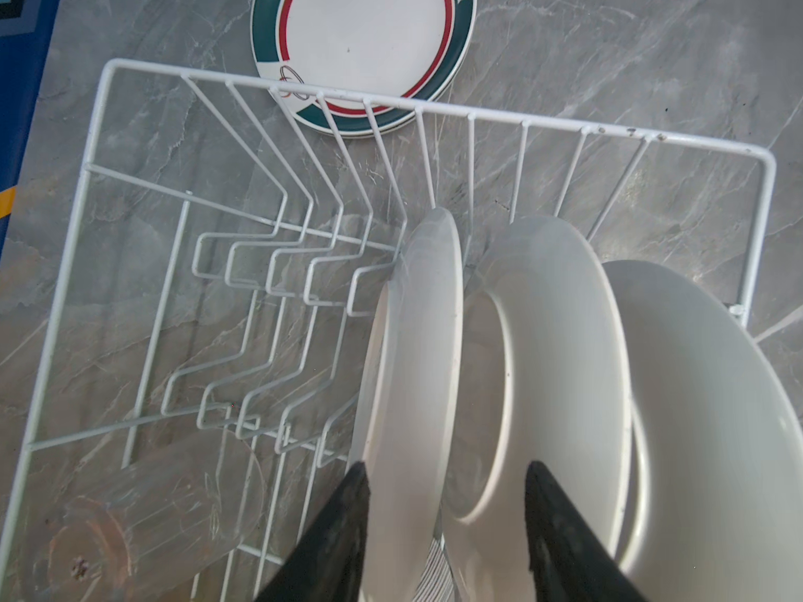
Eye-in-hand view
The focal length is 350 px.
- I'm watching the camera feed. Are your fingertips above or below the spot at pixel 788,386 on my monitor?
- In the picture, the fingertips are below the spot at pixel 788,386.
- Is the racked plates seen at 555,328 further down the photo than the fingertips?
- No.
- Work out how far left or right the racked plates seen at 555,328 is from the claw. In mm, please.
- Maybe 39 millimeters to the right.
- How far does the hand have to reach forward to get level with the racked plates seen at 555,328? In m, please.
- Approx. 0.040 meters.
